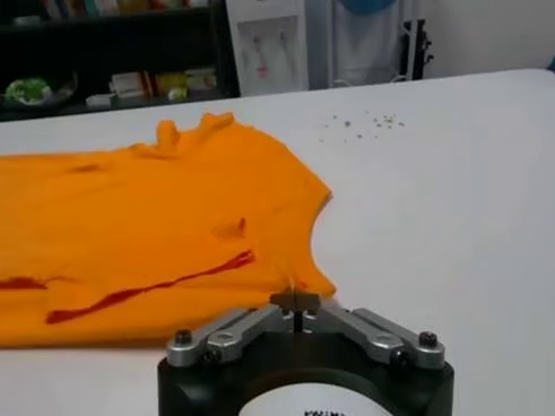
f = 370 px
- I need to know which is nearer the camera, the spot at pixel (469, 101) or the spot at pixel (9, 25).
A: the spot at pixel (9, 25) B: the spot at pixel (469, 101)
- B
- Find the depth of the spot at pixel (158, 111).
A: 32.8 cm B: 63.4 cm
- B
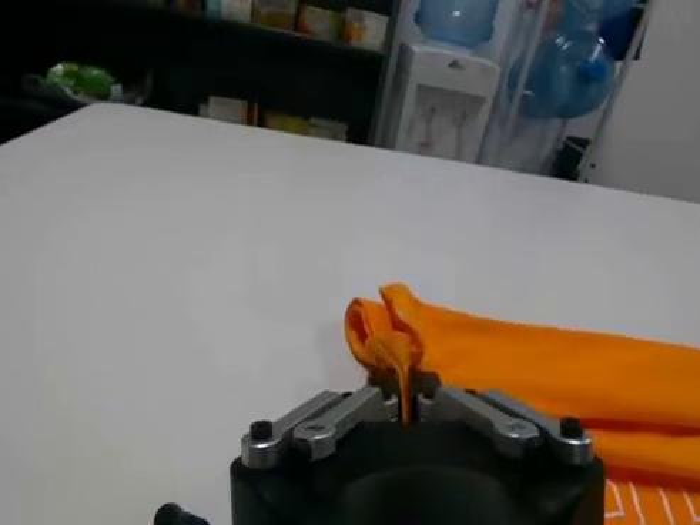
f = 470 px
- I need to know which is nearer the camera, the spot at pixel (94, 341) or the spot at pixel (288, 324).
A: the spot at pixel (94, 341) B: the spot at pixel (288, 324)
- A
- Find the depth of the spot at pixel (398, 110).
A: 66.5 cm B: 103.2 cm C: 42.8 cm D: 160.2 cm
- D
